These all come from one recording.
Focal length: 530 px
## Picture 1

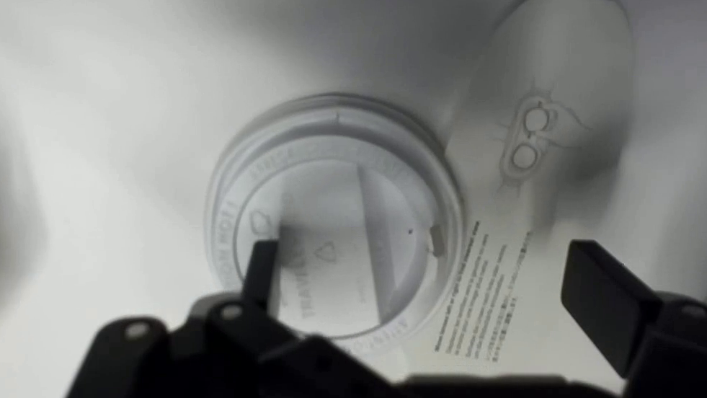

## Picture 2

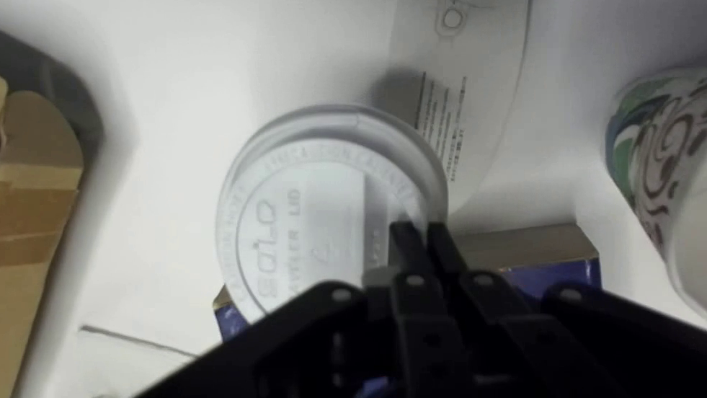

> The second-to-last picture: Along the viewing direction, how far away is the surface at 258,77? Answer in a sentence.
The estimated depth of the surface at 258,77 from the camera is 17.6 centimeters.
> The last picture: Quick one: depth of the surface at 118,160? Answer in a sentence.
The surface at 118,160 sits 29.4 centimeters from the camera.
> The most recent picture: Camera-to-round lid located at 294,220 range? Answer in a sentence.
The estimated depth of the round lid located at 294,220 from the camera is 18.5 centimeters.
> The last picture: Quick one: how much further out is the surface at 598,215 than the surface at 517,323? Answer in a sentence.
The difference in camera distance, the surface at 598,215 minus the surface at 517,323, is 17.2 centimeters.
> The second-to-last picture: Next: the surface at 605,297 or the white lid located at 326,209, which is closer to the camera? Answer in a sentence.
Between the surface at 605,297 and the white lid located at 326,209, the lens is nearest to the surface at 605,297.
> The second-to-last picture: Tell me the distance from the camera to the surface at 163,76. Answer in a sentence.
The z-distance from the camera to the surface at 163,76 is 17.4 centimeters.
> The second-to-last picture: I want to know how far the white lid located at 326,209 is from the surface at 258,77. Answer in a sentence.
As the crow flies, the white lid located at 326,209 to the surface at 258,77 is 5.1 centimeters.
